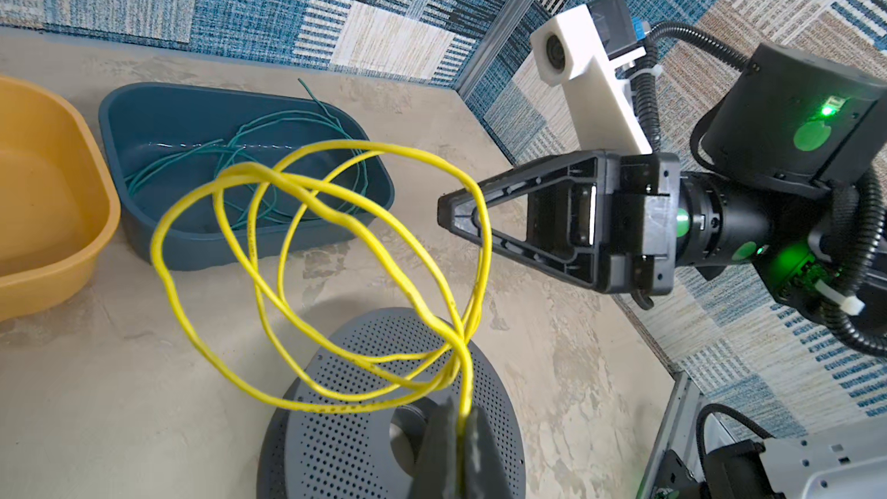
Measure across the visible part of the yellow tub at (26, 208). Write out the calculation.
True size ~ 15.8 cm
Edge pixels: (25, 82), (25, 314)
Size in the image = 314 - 82 = 232 px
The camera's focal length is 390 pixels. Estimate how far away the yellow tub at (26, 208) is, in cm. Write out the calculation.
Depth = focal length * true size / size in the image = 390 * 15.8 / 232 = 26.6 cm
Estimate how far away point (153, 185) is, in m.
0.356
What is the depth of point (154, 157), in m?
0.371
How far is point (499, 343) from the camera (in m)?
0.495
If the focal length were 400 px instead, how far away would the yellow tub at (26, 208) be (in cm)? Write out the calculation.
Depth = focal length * true size / size in the image = 400 * 15.8 / 232 = 27.2 cm
